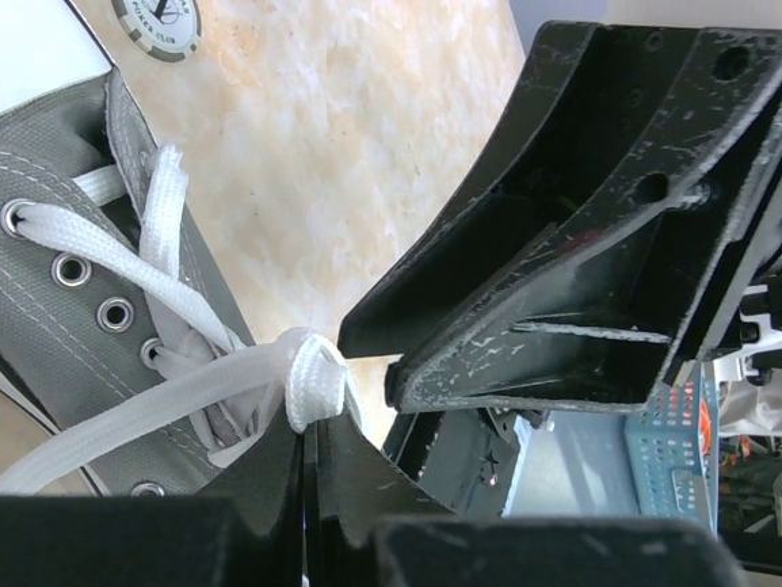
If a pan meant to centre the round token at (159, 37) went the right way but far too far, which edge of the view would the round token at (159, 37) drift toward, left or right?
Right

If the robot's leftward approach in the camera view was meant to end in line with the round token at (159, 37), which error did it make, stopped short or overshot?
Stopped short

